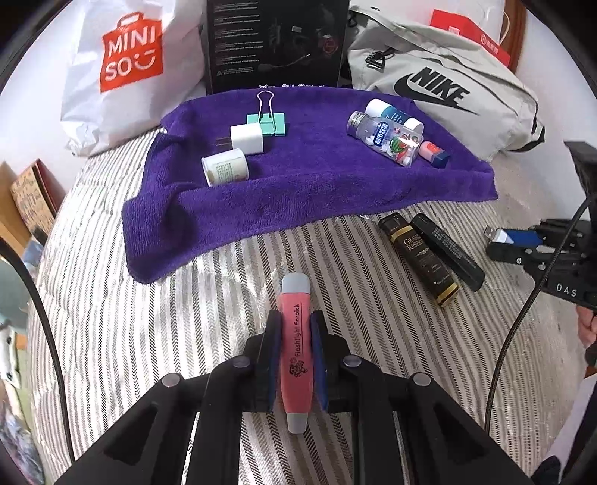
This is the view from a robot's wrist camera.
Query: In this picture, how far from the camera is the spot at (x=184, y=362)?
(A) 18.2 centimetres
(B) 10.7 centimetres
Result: B
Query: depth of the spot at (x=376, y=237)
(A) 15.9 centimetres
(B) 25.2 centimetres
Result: A
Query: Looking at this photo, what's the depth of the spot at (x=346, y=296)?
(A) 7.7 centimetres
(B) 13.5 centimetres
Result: B
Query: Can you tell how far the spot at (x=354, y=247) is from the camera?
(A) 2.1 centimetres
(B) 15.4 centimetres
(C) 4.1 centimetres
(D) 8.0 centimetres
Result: B
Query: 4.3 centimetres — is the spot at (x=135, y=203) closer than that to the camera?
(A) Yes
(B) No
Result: B
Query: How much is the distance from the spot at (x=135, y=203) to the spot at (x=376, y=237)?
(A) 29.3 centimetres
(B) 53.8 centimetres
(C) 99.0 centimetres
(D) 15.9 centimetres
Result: D
